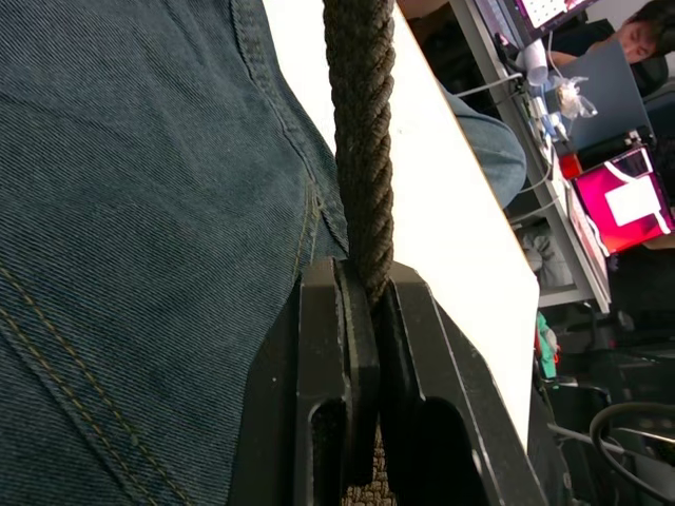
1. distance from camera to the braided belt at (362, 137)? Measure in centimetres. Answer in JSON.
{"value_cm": 7.7}
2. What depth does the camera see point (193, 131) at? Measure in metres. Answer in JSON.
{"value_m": 0.183}
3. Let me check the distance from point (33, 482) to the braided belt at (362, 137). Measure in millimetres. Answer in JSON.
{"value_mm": 116}
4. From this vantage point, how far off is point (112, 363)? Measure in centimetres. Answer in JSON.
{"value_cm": 12.2}
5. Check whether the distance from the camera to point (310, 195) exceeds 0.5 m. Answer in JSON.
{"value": false}
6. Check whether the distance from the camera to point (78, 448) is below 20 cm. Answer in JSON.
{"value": true}
